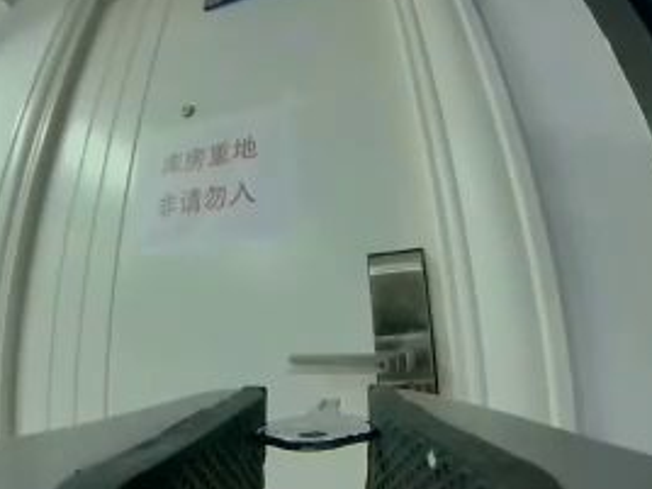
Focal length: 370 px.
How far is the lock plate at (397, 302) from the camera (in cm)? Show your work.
Actual size ≈ 6.8 cm
Opposite edges: (374, 323), (432, 319)
Size in the image = √((432 − 374)² + (323 − 319)²) = 58 px
Depth = focal length × actual size ÷ size in the image = 370 × 6.8 ÷ 58 = 43.4 cm
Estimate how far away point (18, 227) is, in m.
0.677
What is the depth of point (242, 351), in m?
0.472
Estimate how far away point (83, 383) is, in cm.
53.6
